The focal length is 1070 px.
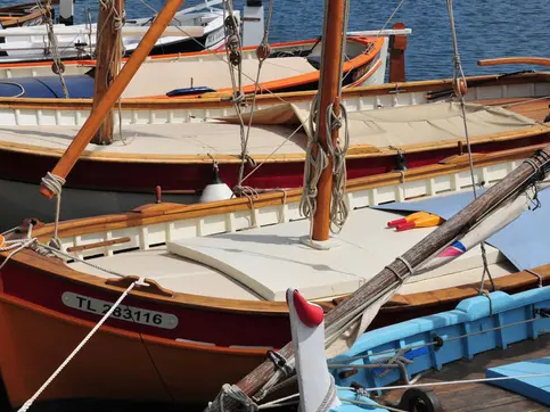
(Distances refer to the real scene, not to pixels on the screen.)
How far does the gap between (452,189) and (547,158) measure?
511 centimetres

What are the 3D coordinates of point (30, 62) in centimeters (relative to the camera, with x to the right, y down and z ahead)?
(-516, -304, 2257)

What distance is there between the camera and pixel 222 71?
20.0m

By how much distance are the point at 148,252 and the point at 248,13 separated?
51.0ft

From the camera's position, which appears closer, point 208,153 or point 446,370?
point 446,370

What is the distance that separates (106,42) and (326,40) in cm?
448

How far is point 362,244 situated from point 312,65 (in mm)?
10390

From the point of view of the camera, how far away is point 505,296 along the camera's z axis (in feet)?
30.6

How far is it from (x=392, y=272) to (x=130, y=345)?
10.2ft

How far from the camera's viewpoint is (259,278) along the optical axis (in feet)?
32.8

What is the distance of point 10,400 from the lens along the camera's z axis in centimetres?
1068

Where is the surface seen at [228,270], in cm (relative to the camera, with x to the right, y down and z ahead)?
(-45, 62, 1029)

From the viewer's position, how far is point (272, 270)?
400 inches

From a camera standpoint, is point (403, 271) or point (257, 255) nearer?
point (403, 271)

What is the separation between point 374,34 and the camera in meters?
22.3

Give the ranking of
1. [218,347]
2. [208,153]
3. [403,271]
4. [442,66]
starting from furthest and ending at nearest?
[442,66] → [208,153] → [218,347] → [403,271]

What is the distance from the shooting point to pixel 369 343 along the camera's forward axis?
859 centimetres

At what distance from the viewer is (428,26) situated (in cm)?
3894

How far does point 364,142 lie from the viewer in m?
15.0

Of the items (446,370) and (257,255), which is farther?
(257,255)

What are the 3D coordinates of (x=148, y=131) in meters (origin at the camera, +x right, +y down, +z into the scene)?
(-1.85, -1.09, 15.63)

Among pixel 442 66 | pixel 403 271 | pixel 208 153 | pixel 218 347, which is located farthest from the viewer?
pixel 442 66

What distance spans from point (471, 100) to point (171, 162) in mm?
6568
